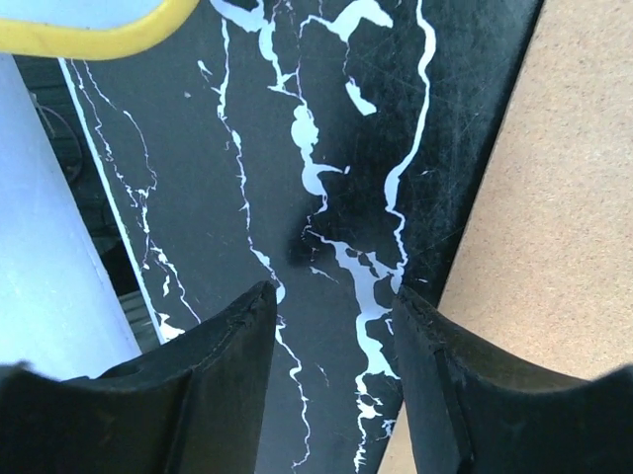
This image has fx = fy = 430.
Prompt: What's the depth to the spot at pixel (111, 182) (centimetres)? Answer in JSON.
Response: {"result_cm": 16.1}

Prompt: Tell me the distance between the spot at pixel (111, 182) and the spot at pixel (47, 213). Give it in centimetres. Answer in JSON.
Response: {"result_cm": 5.0}

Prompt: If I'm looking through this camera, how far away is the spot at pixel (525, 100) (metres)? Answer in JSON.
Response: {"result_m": 0.108}

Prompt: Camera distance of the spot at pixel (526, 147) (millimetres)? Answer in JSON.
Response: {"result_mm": 114}

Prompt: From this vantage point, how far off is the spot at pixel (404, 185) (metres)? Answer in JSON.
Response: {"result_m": 0.130}

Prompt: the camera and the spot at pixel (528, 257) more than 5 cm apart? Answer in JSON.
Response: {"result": true}

